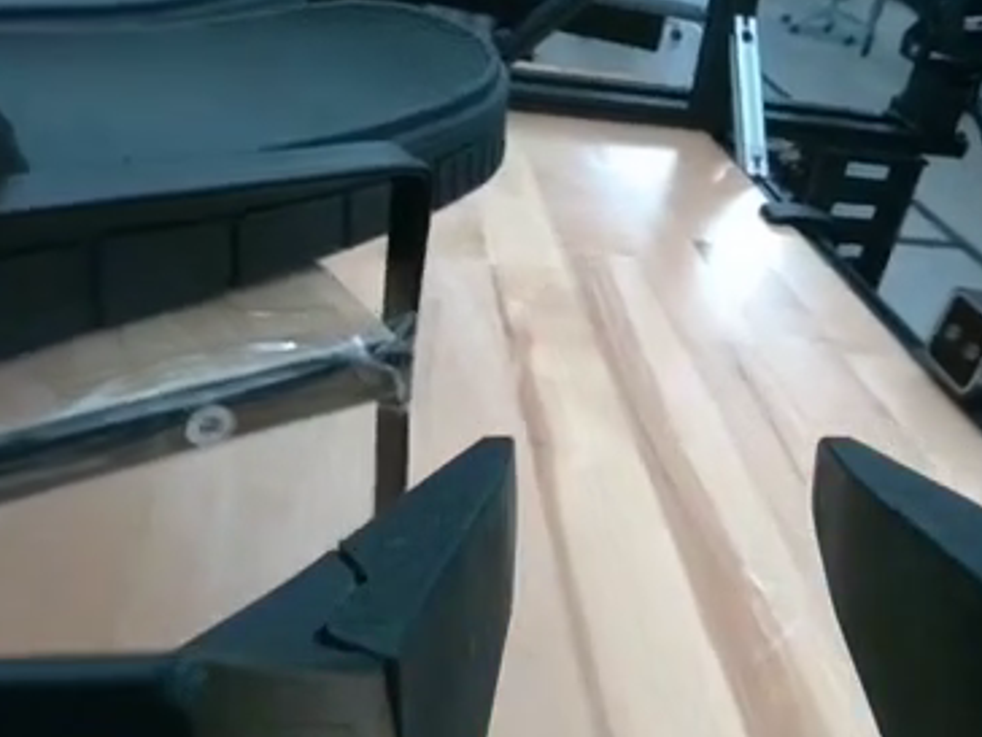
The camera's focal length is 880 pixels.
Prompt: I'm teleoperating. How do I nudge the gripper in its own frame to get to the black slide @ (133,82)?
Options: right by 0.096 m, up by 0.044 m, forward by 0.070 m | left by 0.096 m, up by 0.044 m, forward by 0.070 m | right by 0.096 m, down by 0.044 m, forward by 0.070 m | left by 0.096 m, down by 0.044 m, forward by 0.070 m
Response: left by 0.096 m, up by 0.044 m, forward by 0.070 m

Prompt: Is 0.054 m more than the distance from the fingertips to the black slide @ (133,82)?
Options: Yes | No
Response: No

